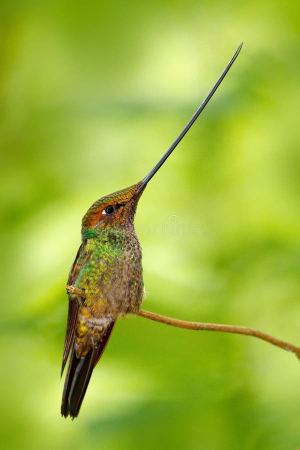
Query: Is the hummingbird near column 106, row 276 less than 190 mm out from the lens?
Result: No
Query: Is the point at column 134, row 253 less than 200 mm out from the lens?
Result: No
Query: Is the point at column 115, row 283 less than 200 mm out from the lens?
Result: No
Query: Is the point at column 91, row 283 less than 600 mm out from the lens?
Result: Yes
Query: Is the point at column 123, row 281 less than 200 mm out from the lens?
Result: No
